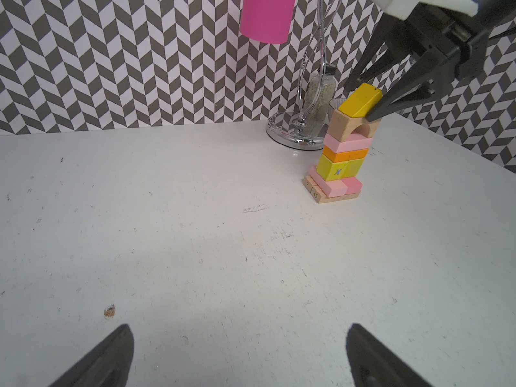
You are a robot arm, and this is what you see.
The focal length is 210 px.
Please report the distance between the lens and the yellow block located at (x=365, y=97). Reply in plain English.
Answer: The depth of the yellow block located at (x=365, y=97) is 11 inches.
